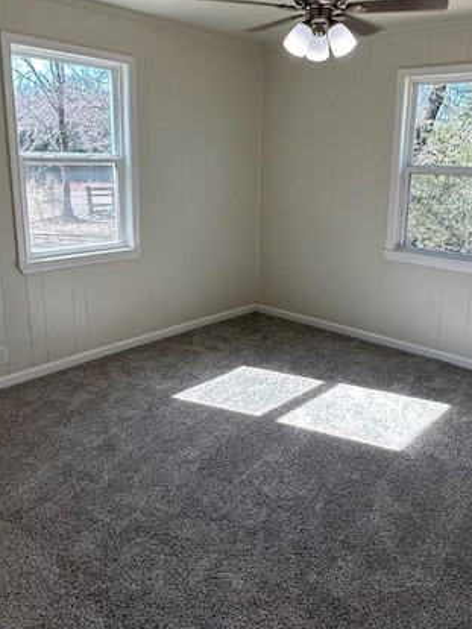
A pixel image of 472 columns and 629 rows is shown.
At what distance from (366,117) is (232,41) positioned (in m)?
1.29

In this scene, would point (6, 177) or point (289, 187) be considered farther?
point (289, 187)

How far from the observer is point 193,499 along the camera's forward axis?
97.4 inches

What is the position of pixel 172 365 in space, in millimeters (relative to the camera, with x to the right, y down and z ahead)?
(-442, 350, 3946)

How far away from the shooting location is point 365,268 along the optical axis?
430cm

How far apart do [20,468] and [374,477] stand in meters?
1.72

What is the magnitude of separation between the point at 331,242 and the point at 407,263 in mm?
710

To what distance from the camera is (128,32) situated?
3.65m

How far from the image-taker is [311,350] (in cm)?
419

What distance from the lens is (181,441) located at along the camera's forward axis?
2950 mm

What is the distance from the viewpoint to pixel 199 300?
15.4 feet

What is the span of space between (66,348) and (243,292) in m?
1.80

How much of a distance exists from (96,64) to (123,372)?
83.8 inches

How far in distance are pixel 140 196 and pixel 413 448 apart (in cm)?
260

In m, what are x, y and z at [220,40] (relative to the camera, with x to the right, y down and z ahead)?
(-0.11, -2.23, 4.16)

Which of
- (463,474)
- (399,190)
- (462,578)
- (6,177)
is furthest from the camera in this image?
(399,190)

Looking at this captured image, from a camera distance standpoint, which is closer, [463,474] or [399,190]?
[463,474]

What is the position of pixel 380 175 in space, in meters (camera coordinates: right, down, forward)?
(1.15, -1.11, 4.01)

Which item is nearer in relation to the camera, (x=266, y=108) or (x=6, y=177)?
(x=6, y=177)

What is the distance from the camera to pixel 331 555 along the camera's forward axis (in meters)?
2.12

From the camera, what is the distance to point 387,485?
2534 millimetres

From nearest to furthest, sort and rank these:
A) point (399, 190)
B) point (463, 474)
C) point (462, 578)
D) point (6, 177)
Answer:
1. point (462, 578)
2. point (463, 474)
3. point (6, 177)
4. point (399, 190)

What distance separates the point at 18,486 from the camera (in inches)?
102
